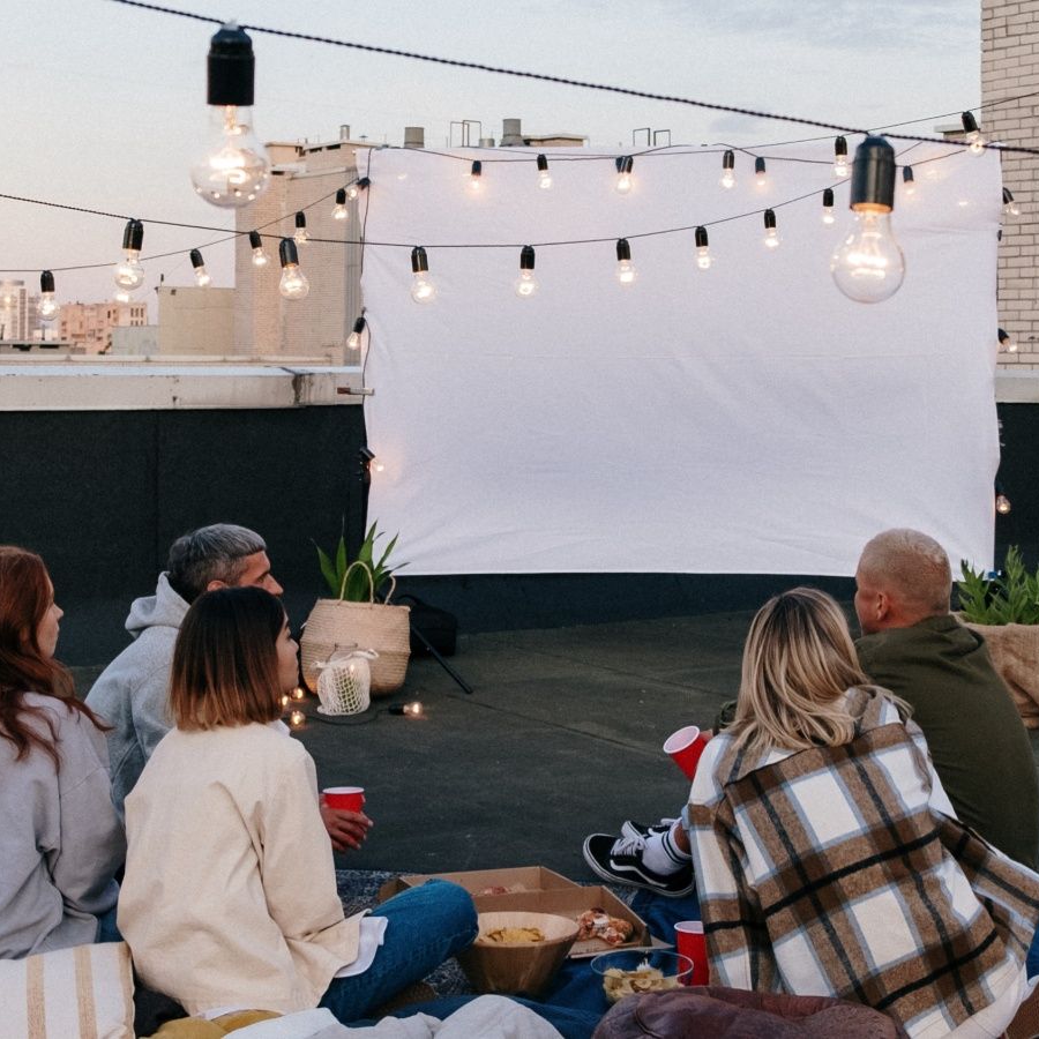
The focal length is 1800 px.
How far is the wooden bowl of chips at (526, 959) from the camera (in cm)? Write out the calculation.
Edges: (461, 954), (569, 954)
Physical span ≈ 25.4 cm
Span in pixels = 569 - 461 = 108 px
Distance from the camera = focal length × physical span / span in pixels = 1800 × 25.4 / 108 = 423.3 cm
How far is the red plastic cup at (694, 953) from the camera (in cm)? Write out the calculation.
Edges: (689, 920), (695, 986)
Physical span ≈ 15.1 cm
Span in pixels = √((695 - 689)² + (986 - 920)²) = 66 px
Distance from the camera = focal length × physical span / span in pixels = 1800 × 15.1 / 66 = 411.8 cm
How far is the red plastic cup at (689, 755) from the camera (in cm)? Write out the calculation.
Edges: (706, 729), (685, 778)
Physical span ≈ 13.3 cm
Span in pixels = √((706 - 685)² + (778 - 729)²) = 53 px
Distance from the camera = focal length × physical span / span in pixels = 1800 × 13.3 / 53 = 451.7 cm
